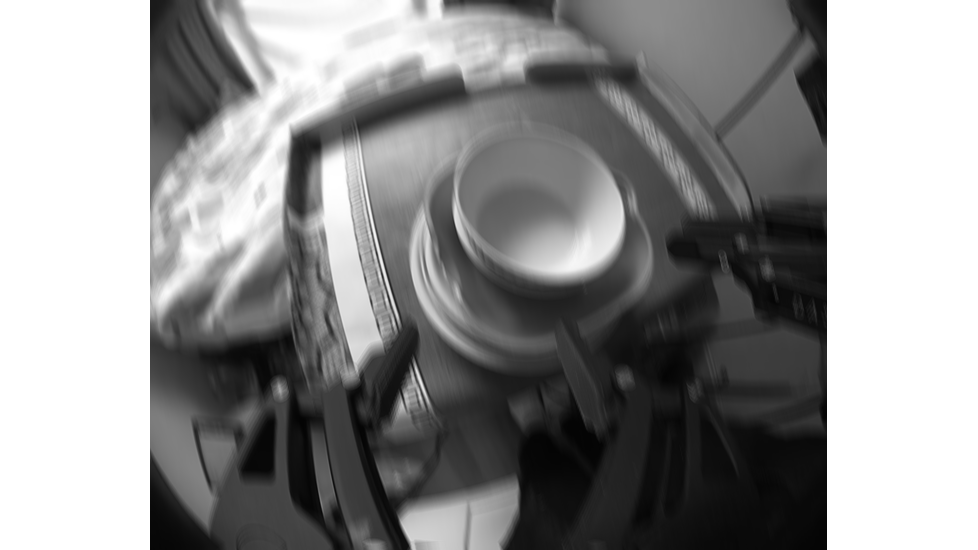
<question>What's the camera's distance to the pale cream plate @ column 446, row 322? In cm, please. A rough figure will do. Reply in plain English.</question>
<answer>Looks like 19 cm.</answer>
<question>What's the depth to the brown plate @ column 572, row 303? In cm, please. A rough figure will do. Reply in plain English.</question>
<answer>About 17 cm from the camera.</answer>
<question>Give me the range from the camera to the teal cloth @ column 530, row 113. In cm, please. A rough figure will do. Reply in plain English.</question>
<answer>About 32 cm.</answer>
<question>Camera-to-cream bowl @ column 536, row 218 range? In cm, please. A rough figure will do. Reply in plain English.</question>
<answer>Estimated at 20 cm.</answer>
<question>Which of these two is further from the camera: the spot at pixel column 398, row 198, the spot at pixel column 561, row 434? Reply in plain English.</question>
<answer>Probably the spot at pixel column 561, row 434.</answer>
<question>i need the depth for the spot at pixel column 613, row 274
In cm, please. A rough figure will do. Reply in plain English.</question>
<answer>Roughly 17 cm.</answer>
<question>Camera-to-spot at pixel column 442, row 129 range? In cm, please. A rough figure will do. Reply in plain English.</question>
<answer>31 cm, roughly.</answer>
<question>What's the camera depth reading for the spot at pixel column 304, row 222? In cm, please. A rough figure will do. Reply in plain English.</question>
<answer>Its depth is about 26 cm.</answer>
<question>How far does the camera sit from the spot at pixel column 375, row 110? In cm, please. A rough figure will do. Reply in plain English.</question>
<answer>31 cm from the camera.</answer>
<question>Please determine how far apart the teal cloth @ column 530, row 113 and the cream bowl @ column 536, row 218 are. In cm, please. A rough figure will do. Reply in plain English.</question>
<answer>Around 21 cm, point to point.</answer>
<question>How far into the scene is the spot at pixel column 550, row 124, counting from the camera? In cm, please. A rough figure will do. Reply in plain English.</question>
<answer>32 cm from the camera.</answer>
